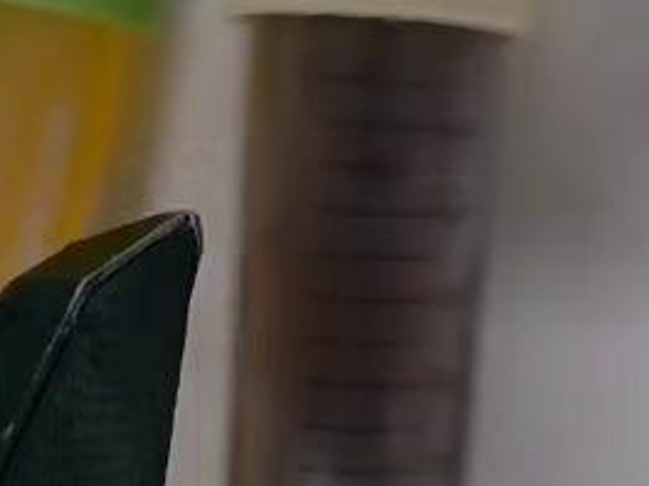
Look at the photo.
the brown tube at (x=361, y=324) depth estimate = 108 mm
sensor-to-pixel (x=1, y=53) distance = 113 mm
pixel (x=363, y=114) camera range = 104 mm
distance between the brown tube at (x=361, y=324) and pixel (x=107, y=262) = 35 mm
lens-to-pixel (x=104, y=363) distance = 77 mm
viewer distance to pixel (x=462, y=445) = 115 mm
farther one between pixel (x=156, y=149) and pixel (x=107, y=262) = pixel (x=156, y=149)
